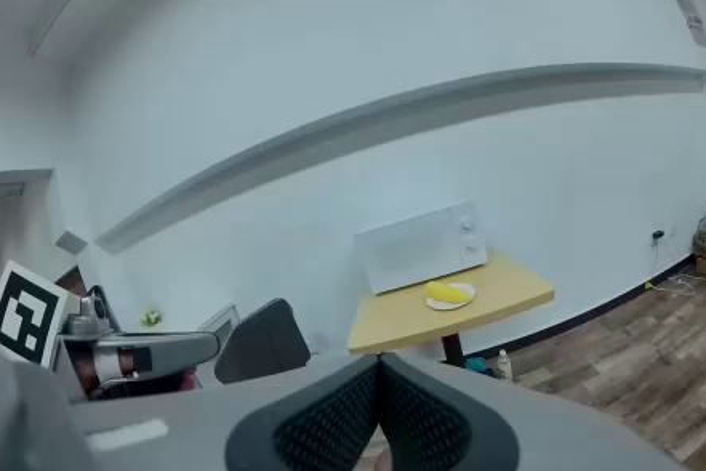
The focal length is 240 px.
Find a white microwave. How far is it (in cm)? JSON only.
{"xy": [412, 250], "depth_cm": 87.4}
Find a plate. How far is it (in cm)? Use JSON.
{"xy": [434, 305], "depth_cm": 71.9}
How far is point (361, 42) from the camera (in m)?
0.895
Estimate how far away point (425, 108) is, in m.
1.075
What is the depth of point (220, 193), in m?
1.231
